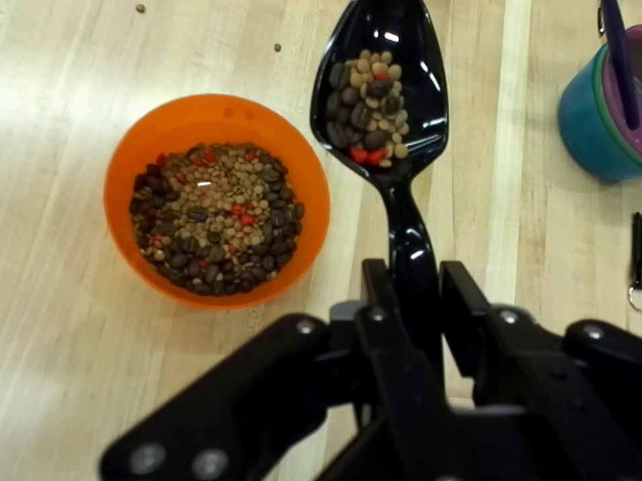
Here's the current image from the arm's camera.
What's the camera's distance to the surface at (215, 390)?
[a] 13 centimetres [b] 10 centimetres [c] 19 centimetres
b
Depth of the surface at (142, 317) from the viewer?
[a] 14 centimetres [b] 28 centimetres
b
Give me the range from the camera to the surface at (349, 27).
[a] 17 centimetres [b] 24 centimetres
a
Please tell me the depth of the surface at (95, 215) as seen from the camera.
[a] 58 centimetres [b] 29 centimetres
b
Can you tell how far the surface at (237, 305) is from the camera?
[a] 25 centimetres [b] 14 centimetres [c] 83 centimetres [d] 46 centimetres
a
